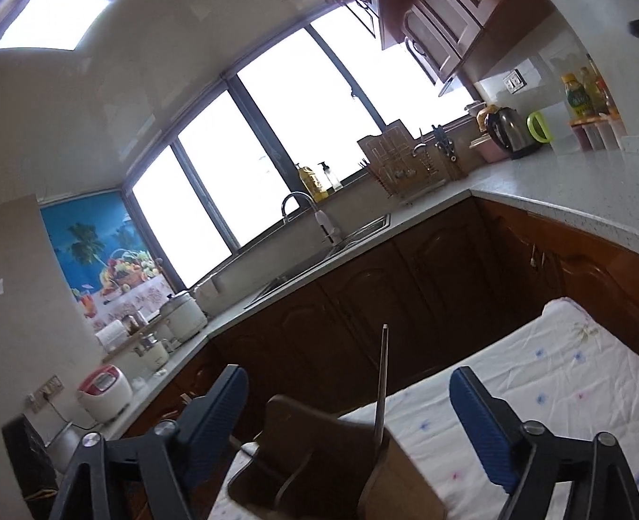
A straight line from the holder located at 402,499 to pixel 546,237 would be 0.58 meters long.
The estimated depth of the holder located at 402,499 from the camera is 0.14 meters.
Pixel 134,271 has a depth from the camera of 1.93 meters.
Comparing how far pixel 546,237 and pixel 200,174 are from the camera, the nearer is pixel 546,237.
Taking depth into account, pixel 123,236 and pixel 200,174 are 0.81 meters apart.
The estimated depth of pixel 489,81 from the camera is 1.20 meters.
Between pixel 123,236 and pixel 255,339, the nearer to the camera turns out to be pixel 255,339.
